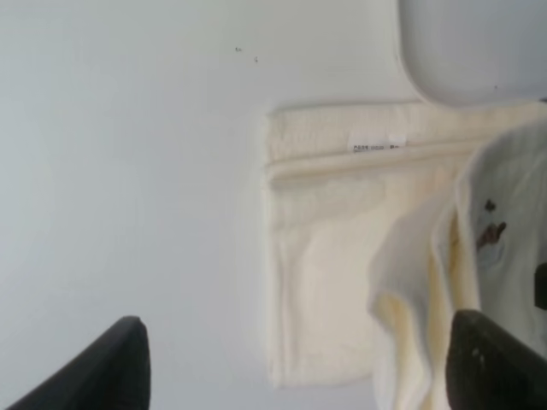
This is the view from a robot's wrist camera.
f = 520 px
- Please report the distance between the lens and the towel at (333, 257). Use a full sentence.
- From the viewpoint of this photo, the towel at (333, 257) is 26 cm away.
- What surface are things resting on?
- A plain white surface
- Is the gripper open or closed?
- It looks open
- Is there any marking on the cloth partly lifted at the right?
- Yes, it has a small brown and dark printed or stitched design.
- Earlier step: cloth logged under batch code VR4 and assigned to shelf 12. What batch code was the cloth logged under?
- The cloth was logged under batch code VR4.
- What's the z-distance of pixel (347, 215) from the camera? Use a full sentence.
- In this image, the depth of pixel (347, 215) is roughly 25 cm.
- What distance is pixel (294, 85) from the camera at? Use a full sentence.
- From the lens, pixel (294, 85) is about 23 cm away.
